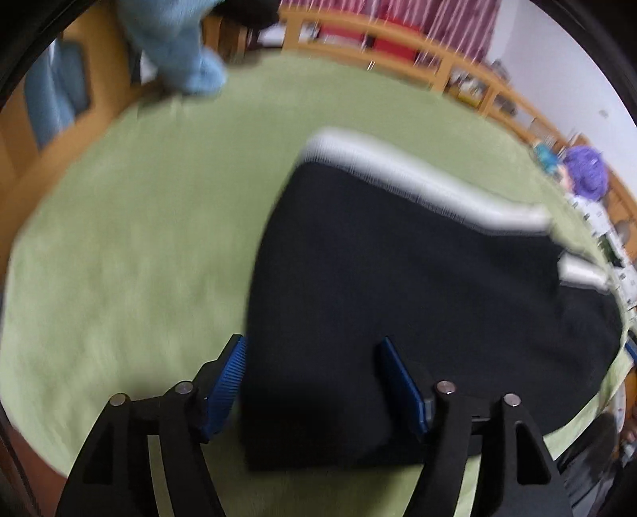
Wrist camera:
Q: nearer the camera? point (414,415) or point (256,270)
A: point (414,415)
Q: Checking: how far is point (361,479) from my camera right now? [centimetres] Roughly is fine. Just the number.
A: 10
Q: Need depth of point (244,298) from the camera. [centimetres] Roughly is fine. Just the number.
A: 15
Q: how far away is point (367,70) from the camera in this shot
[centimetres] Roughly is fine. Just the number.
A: 70
